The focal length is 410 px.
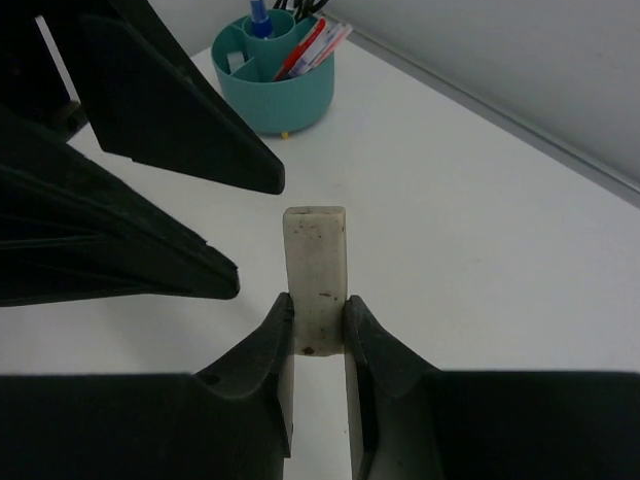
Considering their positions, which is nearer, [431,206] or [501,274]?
[501,274]

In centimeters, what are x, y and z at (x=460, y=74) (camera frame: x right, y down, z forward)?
(21.3, -25.1, 60.9)

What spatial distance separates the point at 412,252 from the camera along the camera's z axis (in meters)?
0.431

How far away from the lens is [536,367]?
1.188ft

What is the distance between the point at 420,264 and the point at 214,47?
35.2cm

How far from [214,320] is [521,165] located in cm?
39.8

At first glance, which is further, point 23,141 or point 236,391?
point 23,141

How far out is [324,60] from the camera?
1.487 ft

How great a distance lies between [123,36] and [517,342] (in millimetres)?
386

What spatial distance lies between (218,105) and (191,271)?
0.059m

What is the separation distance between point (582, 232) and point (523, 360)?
0.552 feet

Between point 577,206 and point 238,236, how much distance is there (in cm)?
38.5

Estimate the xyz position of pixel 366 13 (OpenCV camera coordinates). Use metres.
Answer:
(0.079, -0.379, 0.675)

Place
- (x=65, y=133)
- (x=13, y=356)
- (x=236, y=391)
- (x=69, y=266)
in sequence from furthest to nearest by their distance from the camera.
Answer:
(x=13, y=356) → (x=65, y=133) → (x=69, y=266) → (x=236, y=391)

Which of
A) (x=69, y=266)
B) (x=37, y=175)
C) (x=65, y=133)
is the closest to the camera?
(x=37, y=175)

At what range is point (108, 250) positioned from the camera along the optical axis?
0.110 metres

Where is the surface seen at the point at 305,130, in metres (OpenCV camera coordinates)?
(-0.019, -0.144, 0.535)

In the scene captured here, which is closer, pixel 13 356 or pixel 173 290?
pixel 173 290

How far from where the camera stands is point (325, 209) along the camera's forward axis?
135mm

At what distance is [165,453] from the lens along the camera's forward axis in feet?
0.123

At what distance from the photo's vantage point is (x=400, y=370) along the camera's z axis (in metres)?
0.080

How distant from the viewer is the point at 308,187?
0.484 metres

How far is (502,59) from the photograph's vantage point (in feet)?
1.790
